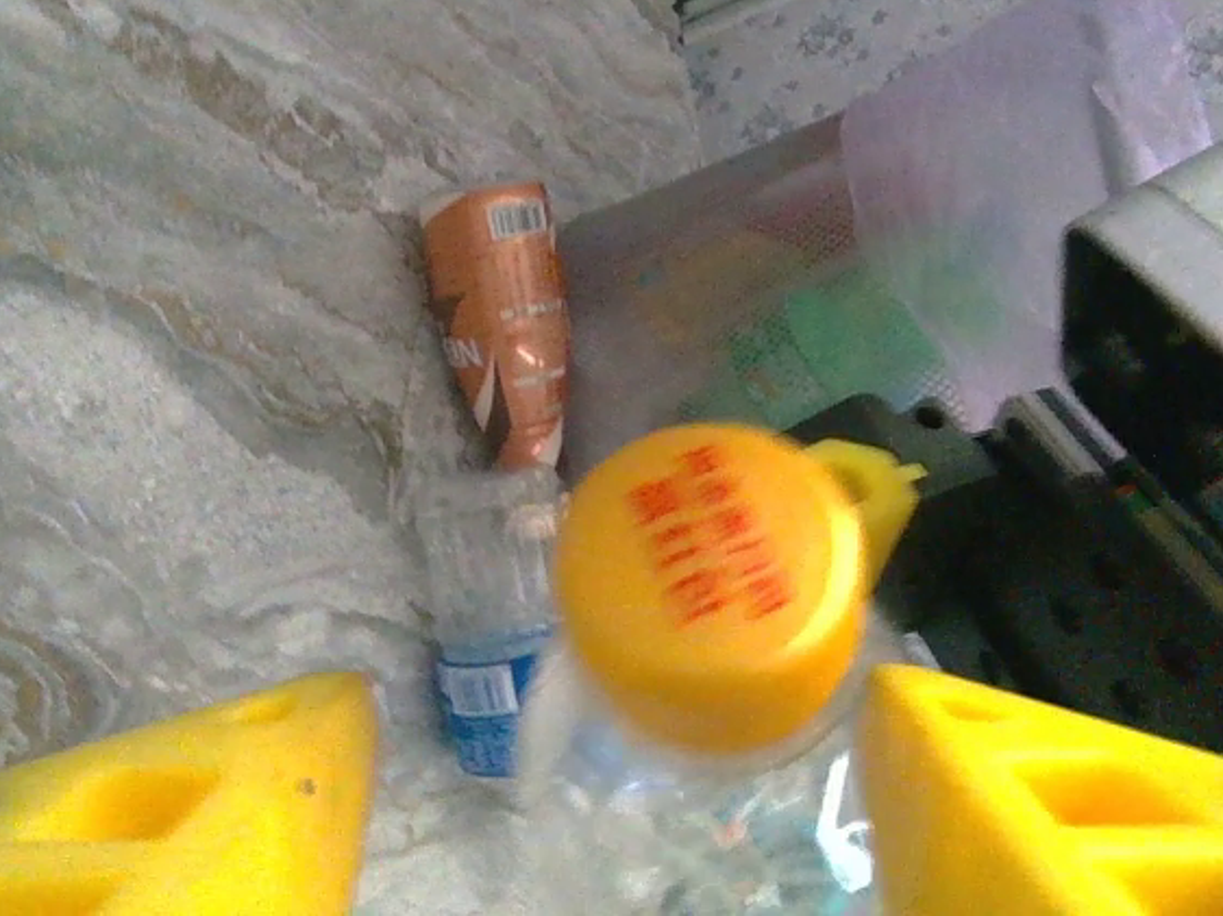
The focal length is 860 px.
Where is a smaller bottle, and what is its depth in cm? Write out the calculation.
Position in the image: (488, 525)
Edges: (487, 473), (487, 780)
Size in pixels = 780 - 473 = 307 px
Real size ≈ 11.9 cm
Depth = focal length × real size / size in pixels = 860 × 11.9 / 307 = 33.3 cm
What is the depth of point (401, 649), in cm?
35.0
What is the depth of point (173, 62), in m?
0.306
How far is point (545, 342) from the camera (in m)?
0.380
